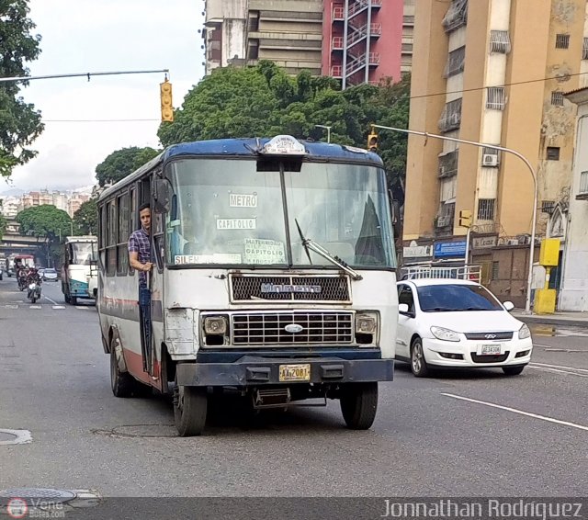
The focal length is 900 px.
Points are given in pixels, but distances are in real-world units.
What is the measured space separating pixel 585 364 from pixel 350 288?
9.37 meters

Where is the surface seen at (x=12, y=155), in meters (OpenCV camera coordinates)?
(-12.56, -4.65, 40.34)

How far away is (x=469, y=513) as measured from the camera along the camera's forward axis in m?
5.67

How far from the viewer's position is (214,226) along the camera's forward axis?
820 centimetres

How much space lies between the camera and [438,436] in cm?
846

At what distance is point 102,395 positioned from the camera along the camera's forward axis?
11.6m

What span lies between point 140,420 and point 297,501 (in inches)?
154

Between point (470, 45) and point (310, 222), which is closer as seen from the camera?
point (310, 222)

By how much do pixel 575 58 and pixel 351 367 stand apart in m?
48.7

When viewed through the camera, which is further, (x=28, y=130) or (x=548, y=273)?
(x=28, y=130)

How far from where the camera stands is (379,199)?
28.6ft

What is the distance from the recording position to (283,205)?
8.40 meters

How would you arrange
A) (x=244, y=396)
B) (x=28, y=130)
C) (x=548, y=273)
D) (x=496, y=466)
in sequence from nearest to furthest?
1. (x=496, y=466)
2. (x=244, y=396)
3. (x=548, y=273)
4. (x=28, y=130)

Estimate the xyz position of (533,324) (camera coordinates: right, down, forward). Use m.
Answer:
(8.37, 2.27, 31.62)

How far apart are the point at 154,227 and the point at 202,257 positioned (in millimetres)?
1013

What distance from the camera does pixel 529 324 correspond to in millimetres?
31688

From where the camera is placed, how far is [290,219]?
8.38 meters

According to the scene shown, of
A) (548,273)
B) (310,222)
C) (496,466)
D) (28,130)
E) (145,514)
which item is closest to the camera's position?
(145,514)

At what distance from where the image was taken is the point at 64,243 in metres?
42.8

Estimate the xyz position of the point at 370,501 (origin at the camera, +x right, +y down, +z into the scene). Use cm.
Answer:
(51, 159, 596)

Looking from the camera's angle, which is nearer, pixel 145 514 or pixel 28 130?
pixel 145 514

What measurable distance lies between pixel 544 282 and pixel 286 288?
34.5 m

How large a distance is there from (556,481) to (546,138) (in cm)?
4891
